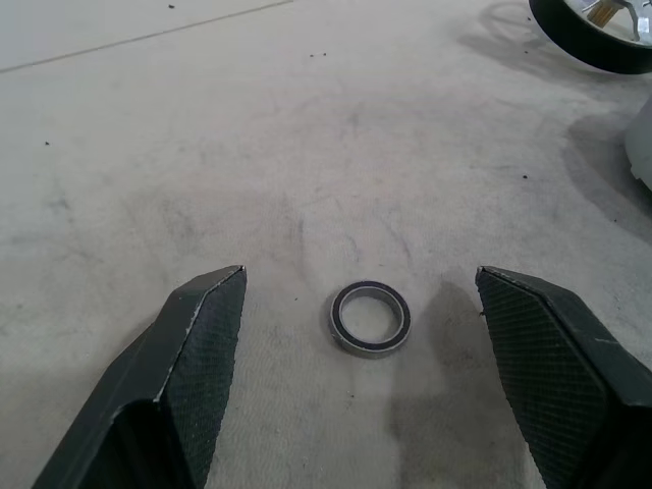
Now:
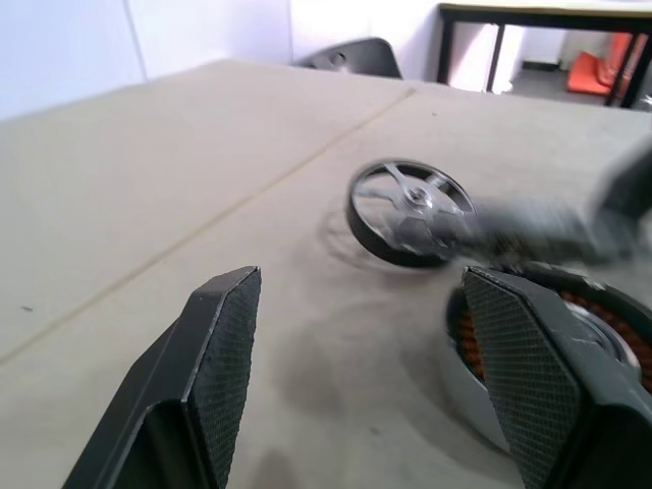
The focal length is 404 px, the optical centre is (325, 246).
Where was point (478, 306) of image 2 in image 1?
on the gripper
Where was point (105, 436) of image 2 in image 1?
on the gripper
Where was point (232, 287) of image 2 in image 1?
on the gripper
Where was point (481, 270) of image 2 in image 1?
on the gripper
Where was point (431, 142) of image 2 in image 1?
out of view
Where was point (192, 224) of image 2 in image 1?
out of view
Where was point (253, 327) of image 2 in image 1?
on the gripper
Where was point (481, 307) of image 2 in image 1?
on the gripper
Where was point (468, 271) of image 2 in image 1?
on the gripper
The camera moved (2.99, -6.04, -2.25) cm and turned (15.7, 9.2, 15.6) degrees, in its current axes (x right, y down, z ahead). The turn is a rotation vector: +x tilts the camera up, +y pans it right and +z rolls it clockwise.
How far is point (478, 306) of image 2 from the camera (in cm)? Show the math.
In image 1: it moves with the camera, so can't triangulate
Estimated depth ≈ 9.6 cm
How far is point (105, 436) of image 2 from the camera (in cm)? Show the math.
In image 1: it moves with the camera, so can't triangulate
Estimated depth ≈ 5.6 cm
